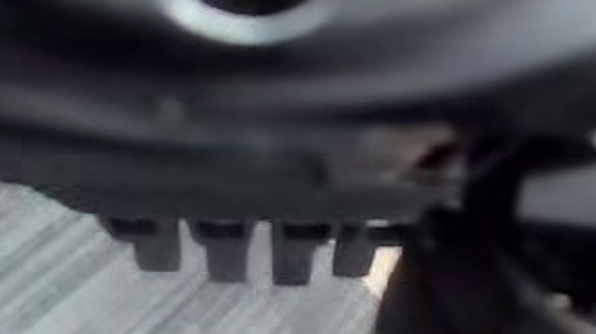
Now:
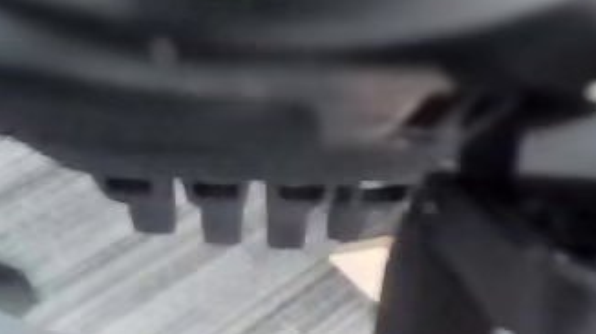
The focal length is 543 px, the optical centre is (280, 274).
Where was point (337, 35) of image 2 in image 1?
moved
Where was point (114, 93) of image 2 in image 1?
on the gripper
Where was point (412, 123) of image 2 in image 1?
on the gripper
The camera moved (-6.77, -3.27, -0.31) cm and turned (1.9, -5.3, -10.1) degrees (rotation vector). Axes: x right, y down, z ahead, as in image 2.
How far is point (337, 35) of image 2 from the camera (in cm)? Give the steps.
Match in image 1: it moved, so can't triangulate
Depth by eye ≈ 4.5 cm
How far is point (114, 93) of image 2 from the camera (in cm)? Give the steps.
Match in image 1: it moves with the camera, so can't triangulate
Depth by eye ≈ 5.4 cm
